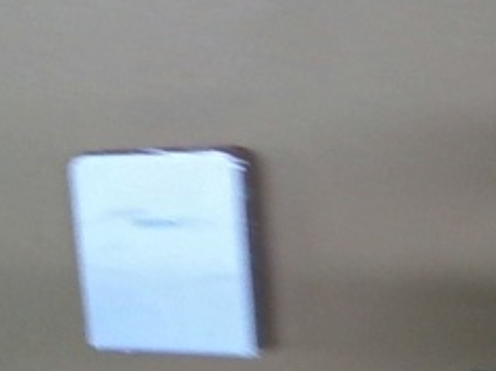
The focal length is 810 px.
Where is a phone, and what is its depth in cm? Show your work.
Location: (164, 253)
Edges: (161, 150), (175, 353)
Size in the image = √((175 − 161)² + (353 − 150)²) = 203 px
True size ≈ 8.3 cm
Distance = focal length × true size ÷ size in the image = 810 × 8.3 ÷ 203 = 33.1 cm
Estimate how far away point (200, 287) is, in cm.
32.0
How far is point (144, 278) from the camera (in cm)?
32.6
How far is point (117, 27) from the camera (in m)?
0.338
